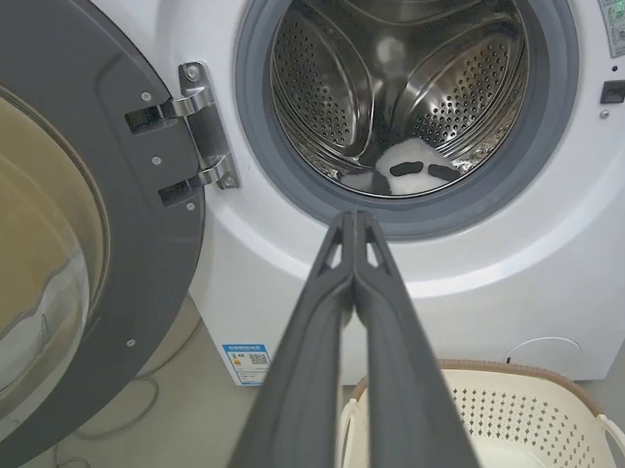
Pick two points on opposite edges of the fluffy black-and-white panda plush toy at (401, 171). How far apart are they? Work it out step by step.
Actual span ≈ 14.6 cm
Edges: (358, 190), (441, 155)
Span in the image = √((441 - 358)² + (190 - 155)²) = 90 px
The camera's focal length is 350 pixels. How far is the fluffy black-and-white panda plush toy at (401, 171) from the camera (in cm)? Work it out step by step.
Depth = focal length · actual span / span in the image = 350 · 14.6 / 90 = 56.8 cm
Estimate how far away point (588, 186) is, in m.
0.387
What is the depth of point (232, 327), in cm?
52.3
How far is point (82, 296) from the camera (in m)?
0.252
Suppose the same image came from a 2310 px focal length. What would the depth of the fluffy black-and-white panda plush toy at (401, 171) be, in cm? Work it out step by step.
Depth = focal length · actual span / span in the image = 2310 · 14.6 / 90 = 374.7 cm
